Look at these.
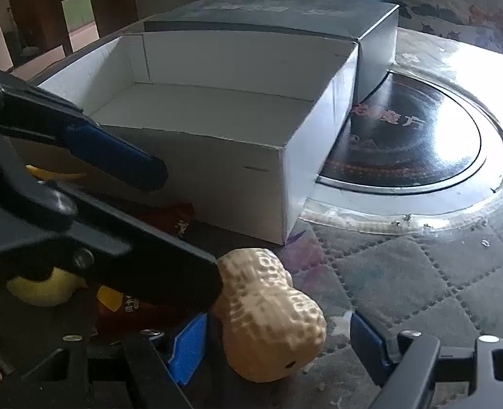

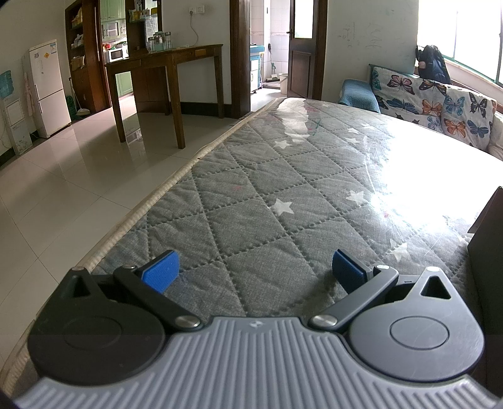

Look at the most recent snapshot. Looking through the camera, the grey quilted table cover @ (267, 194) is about 218 millimeters away.
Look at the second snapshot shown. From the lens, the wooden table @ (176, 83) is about 1396 millimeters away.
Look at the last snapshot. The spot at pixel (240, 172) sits 247 millimeters from the camera.
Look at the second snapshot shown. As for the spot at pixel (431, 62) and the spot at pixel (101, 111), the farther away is the spot at pixel (101, 111).
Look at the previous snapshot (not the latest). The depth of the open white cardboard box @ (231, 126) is 312 millimeters.
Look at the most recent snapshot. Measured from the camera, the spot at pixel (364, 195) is 217 millimeters away.
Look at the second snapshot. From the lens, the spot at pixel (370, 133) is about 349 millimeters away.
